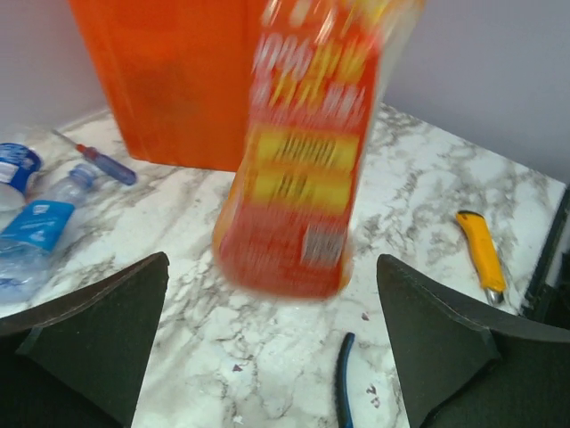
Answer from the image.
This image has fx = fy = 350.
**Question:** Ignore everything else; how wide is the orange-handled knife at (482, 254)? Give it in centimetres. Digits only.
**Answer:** 3.3

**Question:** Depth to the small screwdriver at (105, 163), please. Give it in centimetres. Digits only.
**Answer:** 51.2

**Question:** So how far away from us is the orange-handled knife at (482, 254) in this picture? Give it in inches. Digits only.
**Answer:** 17.9

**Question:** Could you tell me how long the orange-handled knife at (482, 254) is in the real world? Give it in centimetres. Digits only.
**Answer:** 13.3

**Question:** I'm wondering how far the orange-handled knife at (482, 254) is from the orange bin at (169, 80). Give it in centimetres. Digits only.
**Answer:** 46.0

